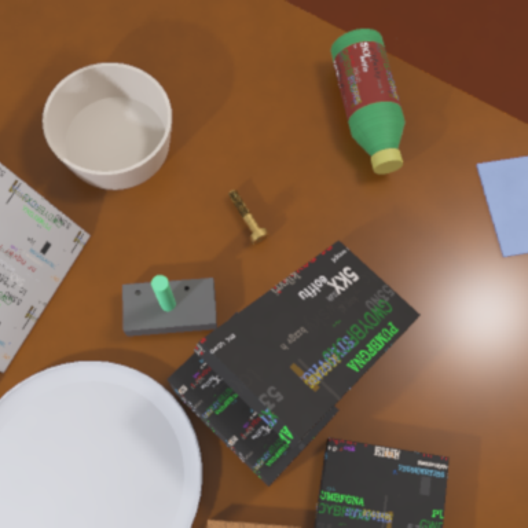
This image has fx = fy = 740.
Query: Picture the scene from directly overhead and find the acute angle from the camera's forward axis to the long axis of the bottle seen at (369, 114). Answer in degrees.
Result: 13
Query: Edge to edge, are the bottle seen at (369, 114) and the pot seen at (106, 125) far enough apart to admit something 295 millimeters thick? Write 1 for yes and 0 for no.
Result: 0
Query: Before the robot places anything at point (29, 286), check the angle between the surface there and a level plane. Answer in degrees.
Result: 56
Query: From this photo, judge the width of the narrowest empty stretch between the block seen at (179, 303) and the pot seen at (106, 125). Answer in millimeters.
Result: 103
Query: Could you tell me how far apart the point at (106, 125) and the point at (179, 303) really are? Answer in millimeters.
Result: 213
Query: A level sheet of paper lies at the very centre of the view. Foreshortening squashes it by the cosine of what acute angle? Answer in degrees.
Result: 18
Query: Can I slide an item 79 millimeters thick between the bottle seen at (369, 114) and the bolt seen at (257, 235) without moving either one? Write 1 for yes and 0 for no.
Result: 1
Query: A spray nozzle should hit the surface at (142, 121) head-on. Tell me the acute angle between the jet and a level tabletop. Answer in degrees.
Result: 90
